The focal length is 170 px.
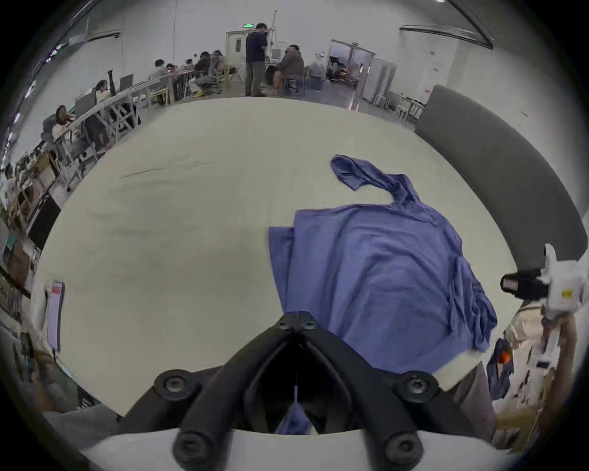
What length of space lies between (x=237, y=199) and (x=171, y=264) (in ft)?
0.575

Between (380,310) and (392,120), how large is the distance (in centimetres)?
529.7

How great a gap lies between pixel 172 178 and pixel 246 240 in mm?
275

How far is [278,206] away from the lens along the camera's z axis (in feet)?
1.089

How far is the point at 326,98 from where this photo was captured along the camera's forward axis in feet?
11.757

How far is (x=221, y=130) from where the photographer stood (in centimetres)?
52.9

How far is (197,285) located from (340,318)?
0.210 m

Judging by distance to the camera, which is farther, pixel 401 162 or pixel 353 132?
pixel 353 132

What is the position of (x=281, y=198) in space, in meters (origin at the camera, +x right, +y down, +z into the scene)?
(-0.026, -0.076, 0.346)

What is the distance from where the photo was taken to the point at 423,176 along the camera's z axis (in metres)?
0.545

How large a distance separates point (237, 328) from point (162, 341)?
114 millimetres

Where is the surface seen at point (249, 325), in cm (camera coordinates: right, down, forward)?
(-5.9, 11.7, 20.3)

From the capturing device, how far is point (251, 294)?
22.8 centimetres

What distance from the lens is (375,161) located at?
520 mm

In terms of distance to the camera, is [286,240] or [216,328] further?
[286,240]

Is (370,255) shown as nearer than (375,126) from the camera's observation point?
Yes

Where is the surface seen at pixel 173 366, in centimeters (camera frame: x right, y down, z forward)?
(-15.8, 17.0, 14.8)

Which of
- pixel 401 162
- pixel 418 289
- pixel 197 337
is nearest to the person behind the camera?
pixel 197 337

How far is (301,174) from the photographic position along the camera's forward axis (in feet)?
1.330

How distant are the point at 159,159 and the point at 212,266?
1.415ft

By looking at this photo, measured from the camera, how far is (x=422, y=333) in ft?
0.700

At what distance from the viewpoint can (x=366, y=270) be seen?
0.889ft

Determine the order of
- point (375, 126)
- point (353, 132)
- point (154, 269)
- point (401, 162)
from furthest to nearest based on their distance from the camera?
point (375, 126), point (353, 132), point (401, 162), point (154, 269)
